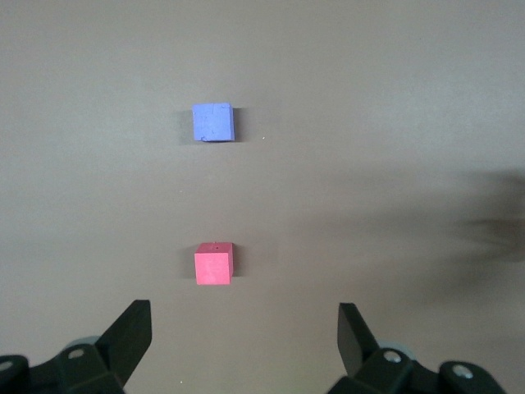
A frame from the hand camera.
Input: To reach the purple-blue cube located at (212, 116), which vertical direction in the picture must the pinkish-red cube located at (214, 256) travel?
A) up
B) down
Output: A
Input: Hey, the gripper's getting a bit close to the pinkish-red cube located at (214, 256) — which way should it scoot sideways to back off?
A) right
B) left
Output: A
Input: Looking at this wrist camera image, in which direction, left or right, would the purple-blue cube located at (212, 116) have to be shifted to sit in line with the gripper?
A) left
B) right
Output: B
